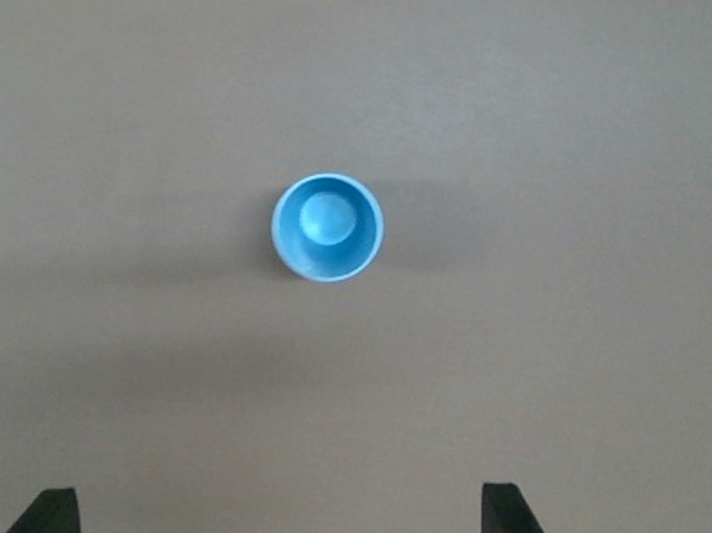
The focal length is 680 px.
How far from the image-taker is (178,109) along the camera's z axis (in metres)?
0.58

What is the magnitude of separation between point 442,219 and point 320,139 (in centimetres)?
12.6

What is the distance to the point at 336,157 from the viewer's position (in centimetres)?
59.1

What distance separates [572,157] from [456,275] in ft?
0.47

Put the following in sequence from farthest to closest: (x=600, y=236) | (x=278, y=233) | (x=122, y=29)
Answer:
(x=600, y=236)
(x=122, y=29)
(x=278, y=233)

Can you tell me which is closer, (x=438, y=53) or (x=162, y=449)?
(x=438, y=53)

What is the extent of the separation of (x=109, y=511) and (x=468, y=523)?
13.12 inches

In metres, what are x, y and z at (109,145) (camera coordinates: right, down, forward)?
(-0.215, -0.106, 0.582)

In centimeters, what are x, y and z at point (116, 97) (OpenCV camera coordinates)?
(-20.7, -14.6, 57.7)

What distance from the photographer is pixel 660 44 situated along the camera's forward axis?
0.58 metres

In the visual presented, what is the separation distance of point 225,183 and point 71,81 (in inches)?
6.30

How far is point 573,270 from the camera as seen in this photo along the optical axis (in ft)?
2.00

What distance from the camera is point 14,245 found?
592 millimetres

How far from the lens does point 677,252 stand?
0.61 m

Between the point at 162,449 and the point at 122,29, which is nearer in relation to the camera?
the point at 122,29

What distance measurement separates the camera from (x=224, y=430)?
0.62m

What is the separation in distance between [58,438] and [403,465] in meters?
0.32

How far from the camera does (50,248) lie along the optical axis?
1.945ft

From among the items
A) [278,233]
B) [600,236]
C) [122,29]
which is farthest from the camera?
[600,236]

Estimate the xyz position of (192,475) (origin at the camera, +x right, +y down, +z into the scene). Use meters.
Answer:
(-0.151, 0.193, 0.626)

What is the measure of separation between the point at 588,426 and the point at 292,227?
323 millimetres

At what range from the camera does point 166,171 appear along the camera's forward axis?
588 mm

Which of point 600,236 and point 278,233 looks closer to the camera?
point 278,233
